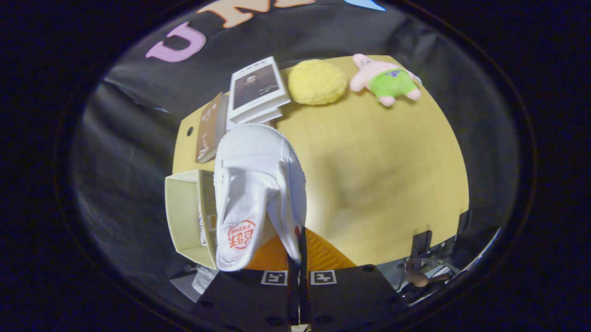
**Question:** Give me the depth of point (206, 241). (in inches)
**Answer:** 8.8in.

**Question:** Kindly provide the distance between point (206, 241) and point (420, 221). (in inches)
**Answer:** 17.6in.

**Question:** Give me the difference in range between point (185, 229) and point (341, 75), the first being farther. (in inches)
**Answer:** 2.1in.

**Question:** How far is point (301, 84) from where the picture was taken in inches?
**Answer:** 12.3in.

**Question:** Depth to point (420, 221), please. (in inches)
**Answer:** 9.2in.

